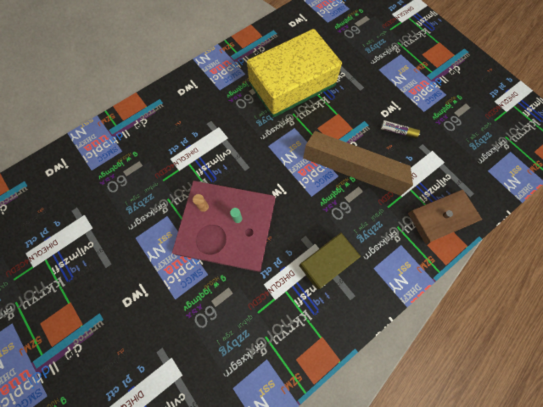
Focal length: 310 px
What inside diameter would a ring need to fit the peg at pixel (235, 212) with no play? 0.4 in.
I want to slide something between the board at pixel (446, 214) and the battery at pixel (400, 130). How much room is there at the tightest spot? 3.0 in.
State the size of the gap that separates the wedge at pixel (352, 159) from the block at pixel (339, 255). 2.9 in.
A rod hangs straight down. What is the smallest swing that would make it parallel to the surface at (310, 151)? 2 deg.
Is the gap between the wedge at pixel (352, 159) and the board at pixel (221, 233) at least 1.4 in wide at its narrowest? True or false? True.
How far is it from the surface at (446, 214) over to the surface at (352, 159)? 4.5 in.
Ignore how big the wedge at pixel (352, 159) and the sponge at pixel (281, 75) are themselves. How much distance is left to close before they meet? 1.6 in.
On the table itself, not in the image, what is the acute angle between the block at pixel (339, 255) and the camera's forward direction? 54 deg.
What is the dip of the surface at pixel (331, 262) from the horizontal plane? 0 deg.
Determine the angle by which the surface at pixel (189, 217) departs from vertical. 90 deg.
